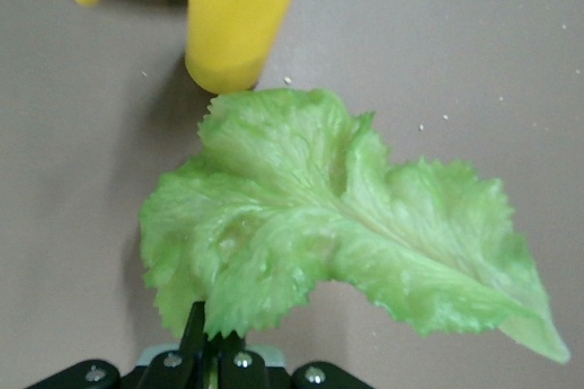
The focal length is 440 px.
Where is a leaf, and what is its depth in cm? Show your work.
Pixel: (337, 226)
Edge pixels: (142, 207), (516, 231)
Apparent span = √((516 − 142)² + (231 − 207)²) = 375 px
True span ≈ 14.0 cm
Depth = focal length × true span ÷ apparent span = 440 × 14.0 ÷ 375 = 16.4 cm
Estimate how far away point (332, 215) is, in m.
0.16
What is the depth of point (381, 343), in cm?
23.6
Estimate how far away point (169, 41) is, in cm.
26.5
